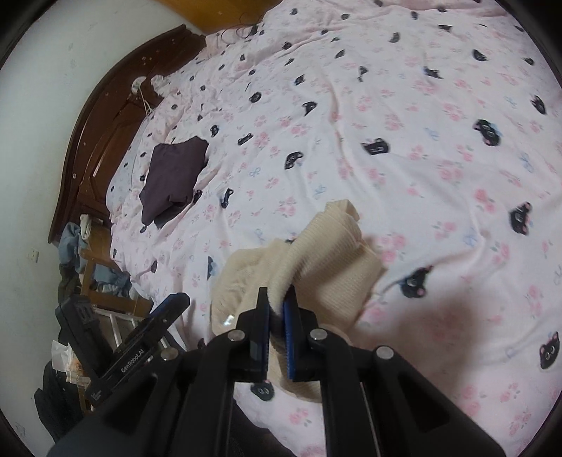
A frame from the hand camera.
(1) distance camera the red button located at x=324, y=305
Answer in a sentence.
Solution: The camera can't see the red button from here.
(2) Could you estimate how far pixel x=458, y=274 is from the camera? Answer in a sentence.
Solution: The range from the camera to pixel x=458, y=274 is 11.8 centimeters.
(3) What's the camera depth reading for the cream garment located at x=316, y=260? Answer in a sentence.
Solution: By my estimate, the cream garment located at x=316, y=260 is 12.8 centimeters from the camera.
